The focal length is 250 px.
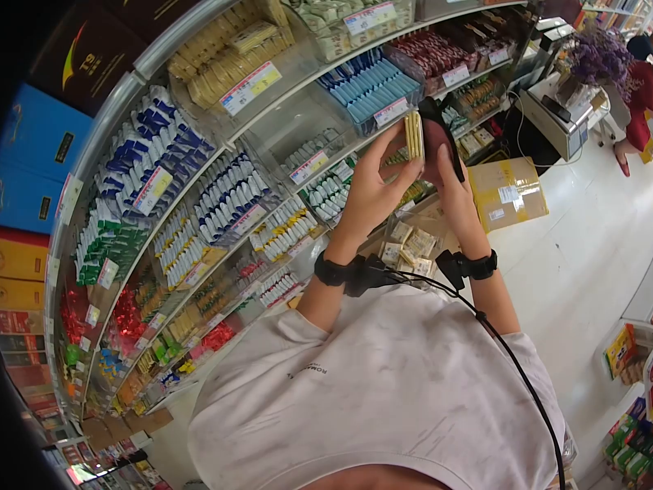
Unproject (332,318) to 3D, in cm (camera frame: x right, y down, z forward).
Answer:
(0.8, 12.0, 40.1)

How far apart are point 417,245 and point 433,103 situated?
824mm

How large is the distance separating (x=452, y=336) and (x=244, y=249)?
3.287ft

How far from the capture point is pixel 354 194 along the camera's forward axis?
30.6cm

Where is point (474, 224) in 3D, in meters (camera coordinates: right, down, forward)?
(0.201, -0.029, 0.299)

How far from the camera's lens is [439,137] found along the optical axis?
27.9 centimetres

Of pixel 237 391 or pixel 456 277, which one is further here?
pixel 456 277

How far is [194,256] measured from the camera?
2.219 feet

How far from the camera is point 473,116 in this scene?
2.653 ft

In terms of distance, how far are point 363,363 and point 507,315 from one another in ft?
0.869

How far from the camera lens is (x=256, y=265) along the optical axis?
121.5cm

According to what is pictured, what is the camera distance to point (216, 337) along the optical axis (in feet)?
4.058

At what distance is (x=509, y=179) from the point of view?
88.9cm

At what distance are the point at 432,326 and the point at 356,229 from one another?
0.730ft

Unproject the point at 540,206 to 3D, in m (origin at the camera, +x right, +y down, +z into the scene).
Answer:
(0.982, -0.192, 0.840)

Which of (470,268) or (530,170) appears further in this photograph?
(530,170)

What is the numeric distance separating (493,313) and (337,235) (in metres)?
0.290

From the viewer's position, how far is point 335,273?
0.337m

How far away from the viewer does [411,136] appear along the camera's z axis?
0.287 m

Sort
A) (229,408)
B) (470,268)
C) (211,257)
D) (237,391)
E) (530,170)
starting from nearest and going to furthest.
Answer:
1. (229,408)
2. (237,391)
3. (470,268)
4. (211,257)
5. (530,170)

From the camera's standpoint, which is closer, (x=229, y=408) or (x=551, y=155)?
(x=229, y=408)

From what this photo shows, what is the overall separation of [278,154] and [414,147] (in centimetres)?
73.5

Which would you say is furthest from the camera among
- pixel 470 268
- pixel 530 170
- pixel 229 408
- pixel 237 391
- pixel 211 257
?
pixel 530 170
